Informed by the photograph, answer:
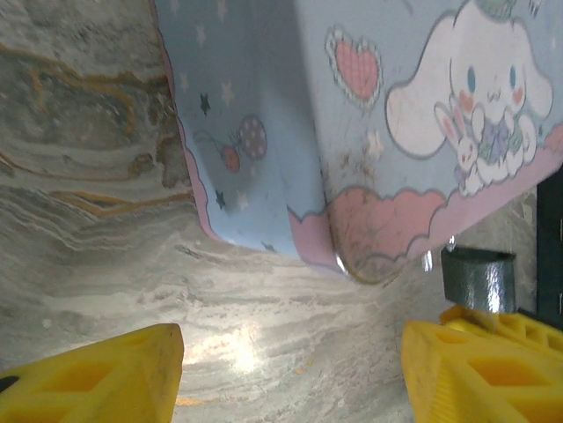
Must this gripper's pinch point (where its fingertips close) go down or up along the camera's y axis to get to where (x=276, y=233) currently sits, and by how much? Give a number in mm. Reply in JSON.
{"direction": "up", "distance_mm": 29}

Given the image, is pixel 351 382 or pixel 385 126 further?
pixel 351 382

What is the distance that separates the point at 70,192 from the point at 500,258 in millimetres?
173

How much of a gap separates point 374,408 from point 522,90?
0.606 feet

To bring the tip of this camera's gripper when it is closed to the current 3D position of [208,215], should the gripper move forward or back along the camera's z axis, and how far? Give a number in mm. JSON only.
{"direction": "forward", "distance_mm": 32}

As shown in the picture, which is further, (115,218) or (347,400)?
(347,400)

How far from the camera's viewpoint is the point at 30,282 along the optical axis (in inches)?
3.96

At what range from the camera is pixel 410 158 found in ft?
0.29

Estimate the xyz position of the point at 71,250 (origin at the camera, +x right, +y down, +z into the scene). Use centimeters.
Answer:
(-6.7, 1.2, 10.7)

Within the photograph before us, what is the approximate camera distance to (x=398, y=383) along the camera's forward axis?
0.22 m

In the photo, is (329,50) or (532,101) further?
(532,101)

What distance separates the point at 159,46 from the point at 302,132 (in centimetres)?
7.9

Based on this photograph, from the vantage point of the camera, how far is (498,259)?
15.4cm

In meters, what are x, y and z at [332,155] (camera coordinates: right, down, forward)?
(0.010, -0.012, 0.073)

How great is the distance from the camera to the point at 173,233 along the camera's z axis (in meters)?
0.13

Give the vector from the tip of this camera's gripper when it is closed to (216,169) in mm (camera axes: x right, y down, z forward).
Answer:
(-23, -48, 17)

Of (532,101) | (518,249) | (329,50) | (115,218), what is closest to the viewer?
(329,50)

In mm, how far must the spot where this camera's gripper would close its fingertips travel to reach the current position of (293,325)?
74

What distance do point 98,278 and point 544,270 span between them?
17.07 inches

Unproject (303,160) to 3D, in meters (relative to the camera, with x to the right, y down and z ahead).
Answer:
(0.004, -0.011, 0.076)

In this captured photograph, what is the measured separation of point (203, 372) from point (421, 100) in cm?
12.4

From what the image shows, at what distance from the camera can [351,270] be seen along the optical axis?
0.08 metres

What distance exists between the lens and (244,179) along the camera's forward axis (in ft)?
0.32

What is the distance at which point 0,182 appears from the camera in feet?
0.31

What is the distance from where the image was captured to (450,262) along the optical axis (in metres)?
0.17

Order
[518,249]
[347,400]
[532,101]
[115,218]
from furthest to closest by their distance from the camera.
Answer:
[518,249], [347,400], [532,101], [115,218]
